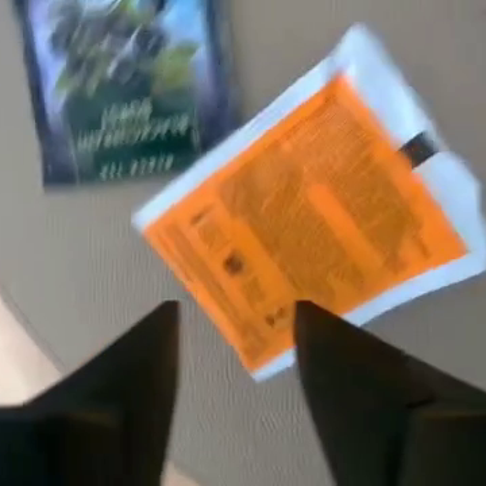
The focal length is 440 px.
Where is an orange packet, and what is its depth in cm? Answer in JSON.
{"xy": [317, 222], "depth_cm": 11.8}
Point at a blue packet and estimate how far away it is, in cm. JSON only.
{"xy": [124, 83], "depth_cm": 13.0}
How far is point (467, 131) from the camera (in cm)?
11.1
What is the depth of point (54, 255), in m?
0.15
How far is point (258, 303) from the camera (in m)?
0.13
